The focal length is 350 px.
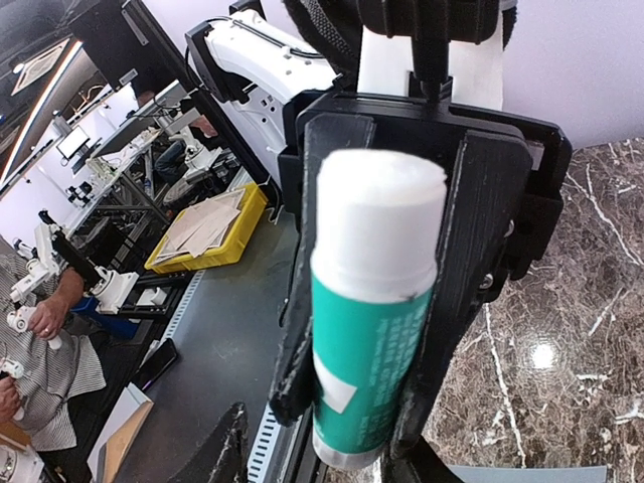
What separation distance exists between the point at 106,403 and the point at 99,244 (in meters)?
2.316

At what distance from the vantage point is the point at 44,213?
2262 mm

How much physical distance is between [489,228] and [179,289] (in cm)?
87.8

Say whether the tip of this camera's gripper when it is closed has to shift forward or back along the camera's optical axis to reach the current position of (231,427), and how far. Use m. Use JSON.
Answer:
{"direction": "back", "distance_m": 0.017}

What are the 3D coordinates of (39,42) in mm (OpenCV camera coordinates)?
(-3648, -2667, 3063)

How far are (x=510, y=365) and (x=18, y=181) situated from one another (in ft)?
11.972

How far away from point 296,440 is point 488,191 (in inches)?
17.78

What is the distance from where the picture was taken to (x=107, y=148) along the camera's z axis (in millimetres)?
836

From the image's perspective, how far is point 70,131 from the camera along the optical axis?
2.635 meters

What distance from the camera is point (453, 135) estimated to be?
8.9 centimetres

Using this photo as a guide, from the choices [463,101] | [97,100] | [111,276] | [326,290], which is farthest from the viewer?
[97,100]

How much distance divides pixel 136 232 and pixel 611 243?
11.515ft

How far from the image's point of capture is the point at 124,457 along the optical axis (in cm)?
50.4

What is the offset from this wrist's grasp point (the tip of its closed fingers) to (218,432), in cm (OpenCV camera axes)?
(-2.3, -0.5, -1.9)

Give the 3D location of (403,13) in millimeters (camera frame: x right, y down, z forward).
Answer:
(22, -56, 70)

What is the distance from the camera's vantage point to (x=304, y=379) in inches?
2.51

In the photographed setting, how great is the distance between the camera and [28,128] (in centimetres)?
353.3

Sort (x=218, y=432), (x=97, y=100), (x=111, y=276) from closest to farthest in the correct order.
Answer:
1. (x=218, y=432)
2. (x=111, y=276)
3. (x=97, y=100)

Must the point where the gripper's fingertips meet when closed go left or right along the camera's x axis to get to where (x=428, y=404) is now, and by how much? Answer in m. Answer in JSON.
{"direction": "right", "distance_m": 0.021}

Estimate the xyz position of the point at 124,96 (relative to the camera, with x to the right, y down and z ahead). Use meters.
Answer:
(-2.133, -1.656, 3.276)

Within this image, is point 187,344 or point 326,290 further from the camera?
point 187,344

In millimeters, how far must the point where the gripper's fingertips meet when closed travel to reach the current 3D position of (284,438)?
405

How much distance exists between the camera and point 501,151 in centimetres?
7.8

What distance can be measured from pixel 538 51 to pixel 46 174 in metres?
3.746

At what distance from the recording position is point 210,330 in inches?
26.36

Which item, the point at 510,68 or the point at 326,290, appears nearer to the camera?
the point at 326,290

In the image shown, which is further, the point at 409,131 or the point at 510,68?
the point at 510,68
